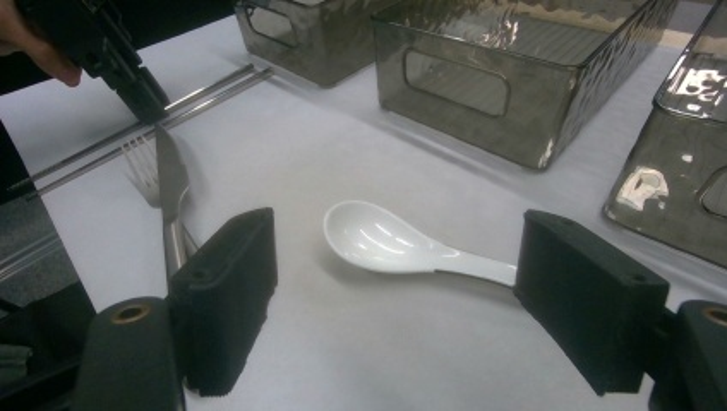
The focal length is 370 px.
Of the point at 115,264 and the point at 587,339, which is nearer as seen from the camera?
the point at 587,339

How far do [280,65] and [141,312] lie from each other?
37.6 centimetres

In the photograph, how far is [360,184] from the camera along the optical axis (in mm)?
262

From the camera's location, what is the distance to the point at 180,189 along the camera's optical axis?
254mm

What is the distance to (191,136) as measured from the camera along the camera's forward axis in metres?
0.324

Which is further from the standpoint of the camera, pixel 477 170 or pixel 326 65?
pixel 326 65

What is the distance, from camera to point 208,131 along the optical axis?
327 millimetres

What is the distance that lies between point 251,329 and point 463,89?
229mm

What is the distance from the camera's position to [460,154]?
274 mm

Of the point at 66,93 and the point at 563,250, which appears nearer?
the point at 563,250

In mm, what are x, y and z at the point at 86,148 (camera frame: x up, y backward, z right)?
(52, -326, -244)

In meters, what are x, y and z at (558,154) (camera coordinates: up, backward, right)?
(0.036, -0.253, 0.134)

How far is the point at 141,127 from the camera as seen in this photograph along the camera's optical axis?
342 millimetres

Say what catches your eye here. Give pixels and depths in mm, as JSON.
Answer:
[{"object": "spoon", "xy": [386, 245], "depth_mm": 210}]

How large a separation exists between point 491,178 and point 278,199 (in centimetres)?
14.7

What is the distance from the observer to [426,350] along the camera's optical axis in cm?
17.9

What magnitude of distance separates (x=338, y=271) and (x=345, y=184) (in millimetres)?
73

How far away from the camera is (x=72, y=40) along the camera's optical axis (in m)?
0.261
